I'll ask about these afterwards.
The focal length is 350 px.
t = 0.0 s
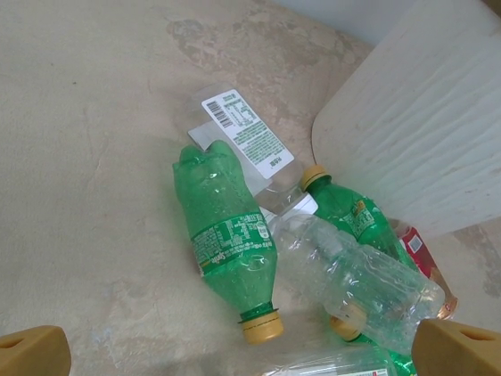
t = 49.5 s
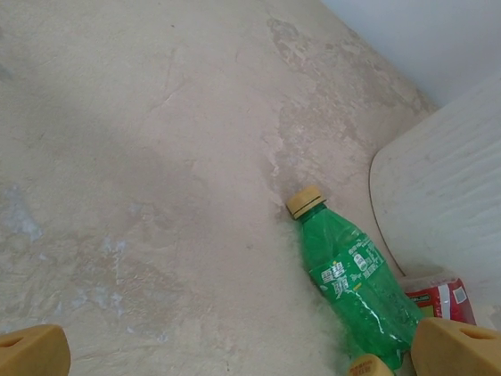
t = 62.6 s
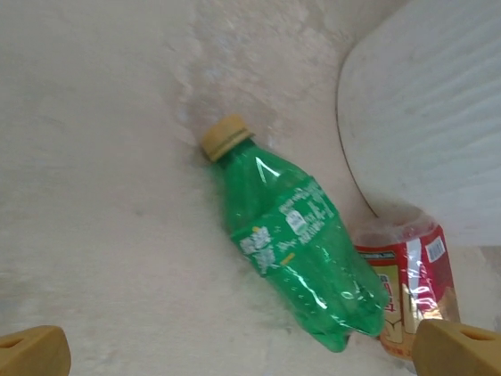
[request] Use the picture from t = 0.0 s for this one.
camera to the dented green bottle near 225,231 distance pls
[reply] Maybe 251 millimeters.
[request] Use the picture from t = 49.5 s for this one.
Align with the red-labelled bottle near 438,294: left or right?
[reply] Right, as far as I can tell.
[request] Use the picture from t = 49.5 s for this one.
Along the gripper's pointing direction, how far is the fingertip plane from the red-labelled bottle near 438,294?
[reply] About 170 millimeters.
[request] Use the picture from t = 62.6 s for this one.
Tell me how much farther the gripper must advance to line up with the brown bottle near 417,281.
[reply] 120 millimeters in the pointing direction.
